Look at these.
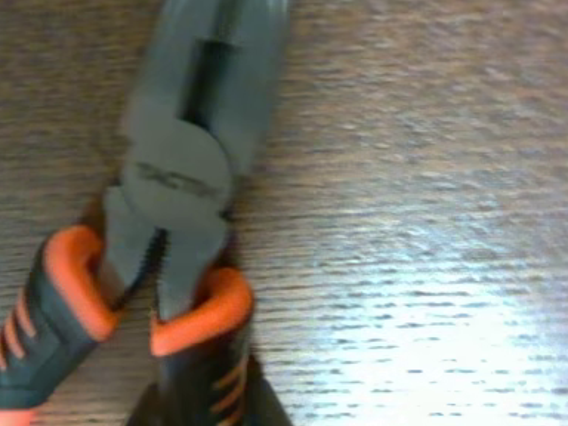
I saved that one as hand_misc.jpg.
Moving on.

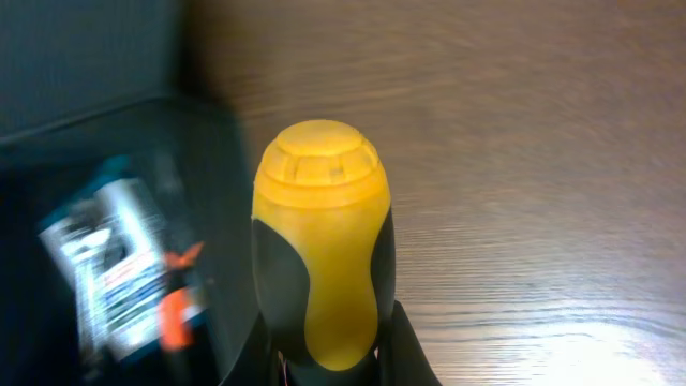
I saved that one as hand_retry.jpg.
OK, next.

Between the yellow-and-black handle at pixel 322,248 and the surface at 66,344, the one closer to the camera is the yellow-and-black handle at pixel 322,248.
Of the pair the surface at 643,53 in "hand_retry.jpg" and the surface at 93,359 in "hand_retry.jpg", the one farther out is the surface at 93,359 in "hand_retry.jpg".
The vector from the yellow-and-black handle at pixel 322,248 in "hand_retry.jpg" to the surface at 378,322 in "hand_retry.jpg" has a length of 2.1cm.
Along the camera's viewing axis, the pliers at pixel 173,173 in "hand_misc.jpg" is 7.3cm out.
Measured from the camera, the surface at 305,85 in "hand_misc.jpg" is 8.0cm away.
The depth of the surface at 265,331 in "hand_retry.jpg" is 6.7cm.
